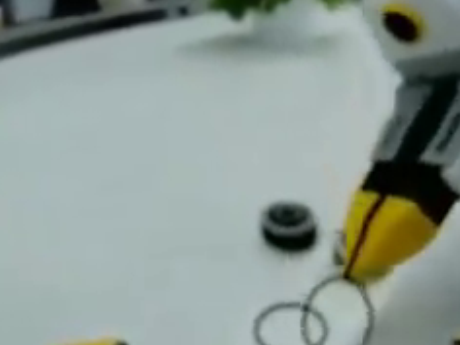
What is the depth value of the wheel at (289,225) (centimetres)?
30.5 cm.
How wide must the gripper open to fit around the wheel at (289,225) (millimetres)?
40 mm.
